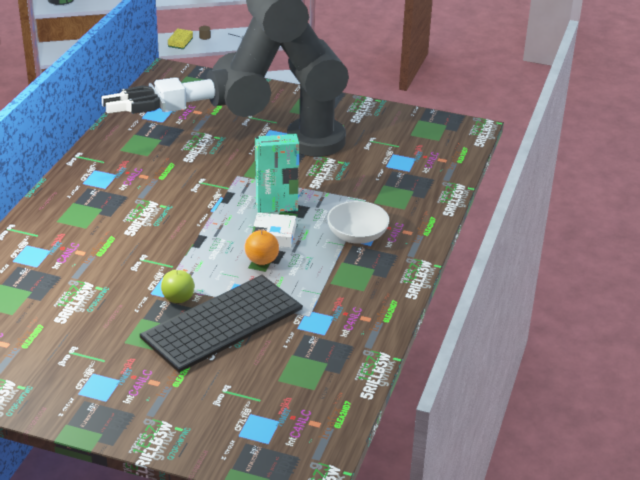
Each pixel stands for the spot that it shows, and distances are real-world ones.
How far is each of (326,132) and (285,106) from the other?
0.761 ft

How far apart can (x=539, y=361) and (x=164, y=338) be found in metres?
1.373

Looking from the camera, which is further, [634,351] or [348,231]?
[634,351]

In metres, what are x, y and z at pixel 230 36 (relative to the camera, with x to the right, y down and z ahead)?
(-0.298, -0.676, 4.160)

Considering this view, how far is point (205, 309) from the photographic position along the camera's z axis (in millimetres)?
2464

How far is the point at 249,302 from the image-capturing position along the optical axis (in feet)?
8.152

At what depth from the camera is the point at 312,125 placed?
294.5 cm

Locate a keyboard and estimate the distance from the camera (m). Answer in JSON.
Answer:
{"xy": [220, 322], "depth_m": 2.432}

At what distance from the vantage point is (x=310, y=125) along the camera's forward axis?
294.7 cm

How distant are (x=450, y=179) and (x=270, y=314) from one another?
66.2 cm

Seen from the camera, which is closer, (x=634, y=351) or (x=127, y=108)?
(x=127, y=108)

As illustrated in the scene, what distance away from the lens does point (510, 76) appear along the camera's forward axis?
4.742 metres

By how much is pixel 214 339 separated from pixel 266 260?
26.1cm

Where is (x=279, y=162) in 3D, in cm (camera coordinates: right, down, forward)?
(-8.7, -16.7, 269.7)

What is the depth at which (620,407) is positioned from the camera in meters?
3.283

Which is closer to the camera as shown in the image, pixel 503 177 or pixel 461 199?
pixel 461 199

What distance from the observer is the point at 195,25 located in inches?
197.77

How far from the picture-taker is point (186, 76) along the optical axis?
3.267 m
